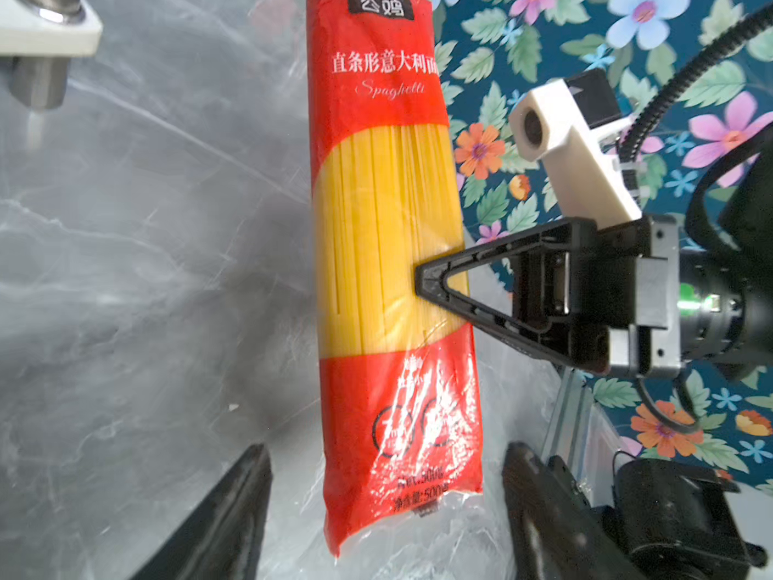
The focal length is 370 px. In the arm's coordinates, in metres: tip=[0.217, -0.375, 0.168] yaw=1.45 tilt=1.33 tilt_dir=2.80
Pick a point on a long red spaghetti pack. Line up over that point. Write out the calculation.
Long red spaghetti pack: at (387, 240)
Going straight down, the gripper lands at: (173, 555)
Offset right in the image ≈ 0.012 m
Offset up in the image ≈ 0.100 m
Image right, in the arm's axes = (cos(yaw), sin(yaw)) = (cos(1.45), sin(1.45)) = (0.121, 0.993)
Image up, in the arm's axes = (-sin(yaw), cos(yaw)) = (-0.993, 0.121)
Move = offset right × image right + offset up × image up = 0.012 × (0.121, 0.993) + 0.100 × (-0.993, 0.121) = (-0.098, 0.024) m
Goal = tip + move = (0.217, -0.375) + (-0.098, 0.024) = (0.119, -0.351) m
Length of the move = √((-0.098)² + 0.024²) = 0.101 m
Lined up before the move (within 0.02 m)? 0.101 ≥ 0.02, so no
